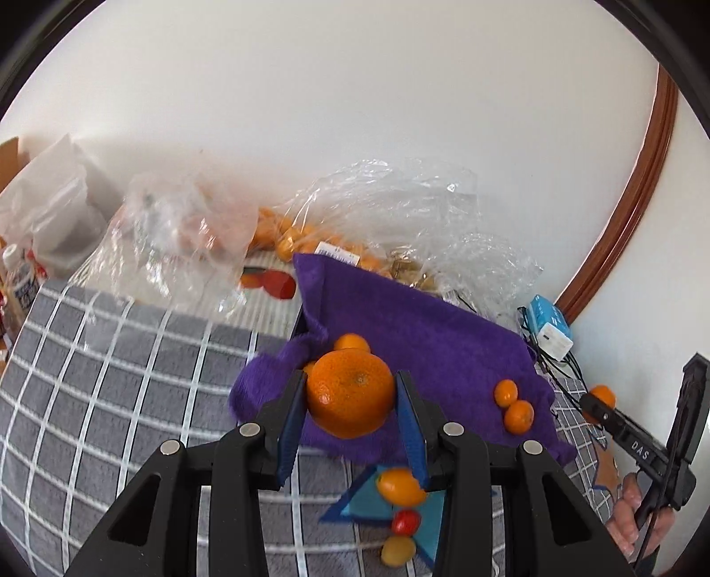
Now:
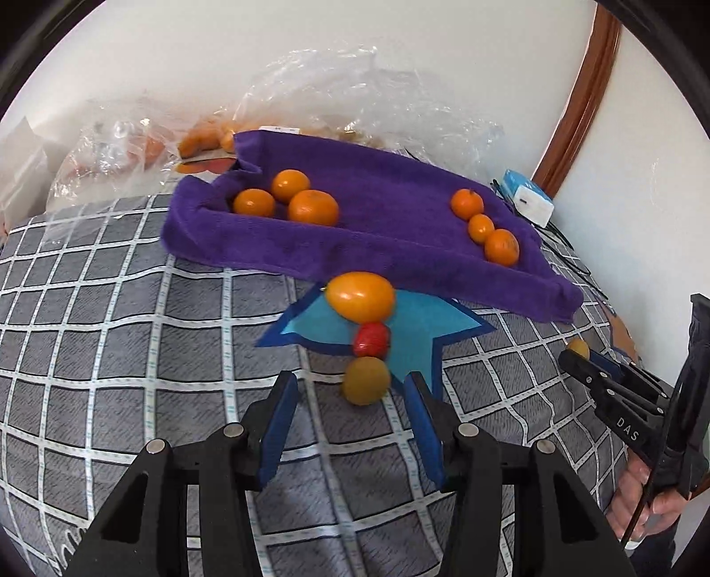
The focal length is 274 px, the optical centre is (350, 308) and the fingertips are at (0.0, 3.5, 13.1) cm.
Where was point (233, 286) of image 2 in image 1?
[299, 466]
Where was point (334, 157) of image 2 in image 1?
[389, 299]
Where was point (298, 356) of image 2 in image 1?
[353, 533]
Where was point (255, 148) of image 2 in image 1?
[317, 288]
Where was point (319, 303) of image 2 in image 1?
[369, 484]
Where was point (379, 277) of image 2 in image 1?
[415, 478]
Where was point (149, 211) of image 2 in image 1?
[206, 345]
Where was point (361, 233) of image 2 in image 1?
[405, 433]
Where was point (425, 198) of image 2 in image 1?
[462, 351]
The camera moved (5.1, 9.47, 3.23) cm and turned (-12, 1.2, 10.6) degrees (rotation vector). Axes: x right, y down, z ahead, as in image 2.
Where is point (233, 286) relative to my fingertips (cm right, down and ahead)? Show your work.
In image 1: (299, 466)
Lens distortion: too large to triangulate
Depth ≈ 16.1 cm
Right of the camera ≈ -7.4 cm
Down from the camera ≈ -1.3 cm
Offset = (right, down, depth) − fingertips = (-7.4, -1.3, 16.1) − (0.0, 3.5, 13.1) = (-7.4, -4.8, 3.0) cm
Between the fingers? no
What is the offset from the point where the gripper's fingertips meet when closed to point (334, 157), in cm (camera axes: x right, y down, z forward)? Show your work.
In image 1: (389, 299)
Lens distortion: too large to triangulate
Depth ≈ 29.2 cm
Right of the camera ≈ -1.9 cm
Down from the camera ≈ -18.1 cm
Offset = (right, down, depth) − fingertips = (-1.9, -18.1, 29.2) − (0.0, 3.5, 13.1) = (-1.9, -21.6, 16.1) cm
Between the fingers? no
